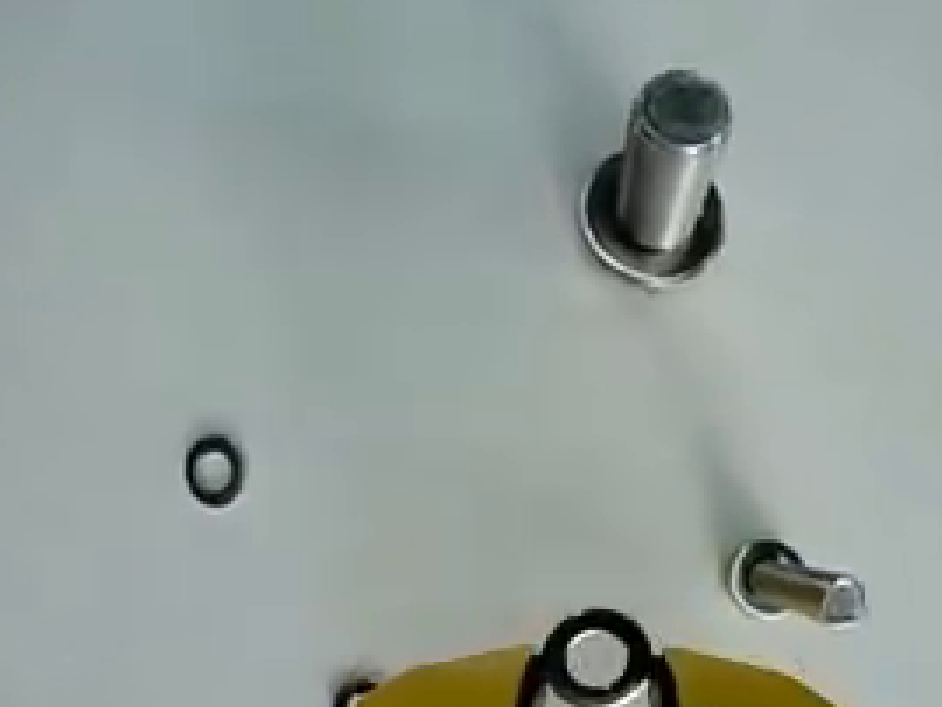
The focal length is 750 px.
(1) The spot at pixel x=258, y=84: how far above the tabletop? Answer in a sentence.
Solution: Relative to the tabletop, the height of the spot at pixel x=258, y=84 is 0.0 inches.
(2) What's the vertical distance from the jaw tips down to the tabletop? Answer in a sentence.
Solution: The fingertips are 2.0 inches off the tabletop.
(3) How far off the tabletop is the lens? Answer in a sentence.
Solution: The lens's height over the tabletop is 7.4 inches.
